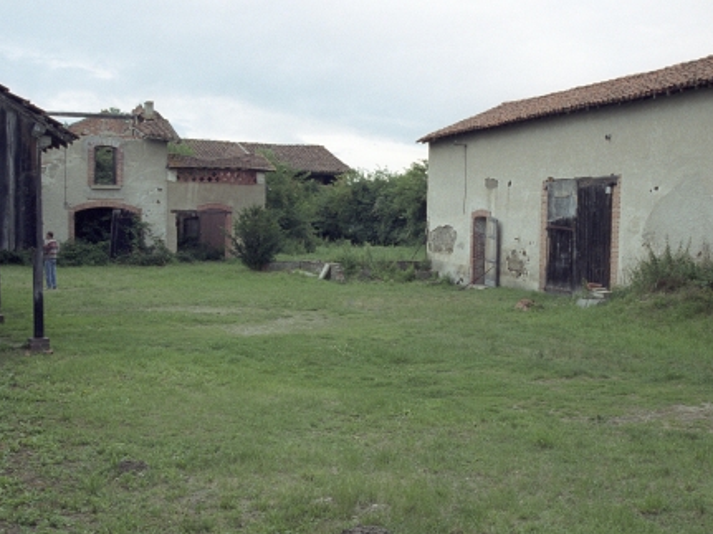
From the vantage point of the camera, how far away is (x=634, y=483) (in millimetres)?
5456

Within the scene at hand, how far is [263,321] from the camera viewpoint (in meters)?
14.4

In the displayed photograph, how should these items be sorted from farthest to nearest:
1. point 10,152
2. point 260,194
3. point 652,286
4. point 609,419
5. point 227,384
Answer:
point 260,194 → point 652,286 → point 10,152 → point 227,384 → point 609,419

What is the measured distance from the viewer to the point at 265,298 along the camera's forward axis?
18093mm

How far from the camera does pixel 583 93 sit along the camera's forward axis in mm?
19160

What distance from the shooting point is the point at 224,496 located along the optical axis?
5.30 meters

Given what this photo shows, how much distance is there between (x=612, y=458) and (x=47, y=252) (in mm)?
16719

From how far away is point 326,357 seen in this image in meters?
10.5

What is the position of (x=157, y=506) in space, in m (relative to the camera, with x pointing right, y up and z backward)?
(-1.24, -1.51, -5.17)

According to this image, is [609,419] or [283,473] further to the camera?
[609,419]

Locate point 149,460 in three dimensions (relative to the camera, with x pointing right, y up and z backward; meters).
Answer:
(-1.52, -1.43, -6.07)

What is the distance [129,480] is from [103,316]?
9.29m

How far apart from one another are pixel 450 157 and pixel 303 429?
18501mm

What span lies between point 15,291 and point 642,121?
14590 mm

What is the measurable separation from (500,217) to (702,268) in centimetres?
795

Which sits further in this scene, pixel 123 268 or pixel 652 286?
pixel 123 268

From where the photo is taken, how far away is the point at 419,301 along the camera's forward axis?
1813 cm

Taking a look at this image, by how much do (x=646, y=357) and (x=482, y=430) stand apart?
464cm

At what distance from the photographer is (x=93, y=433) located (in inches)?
268

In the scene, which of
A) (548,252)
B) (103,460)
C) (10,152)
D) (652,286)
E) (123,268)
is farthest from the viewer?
(123,268)

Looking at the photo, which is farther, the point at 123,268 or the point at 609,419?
the point at 123,268

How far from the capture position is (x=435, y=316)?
1523 centimetres

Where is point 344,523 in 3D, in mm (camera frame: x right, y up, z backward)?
(-63, -1541, -4854)
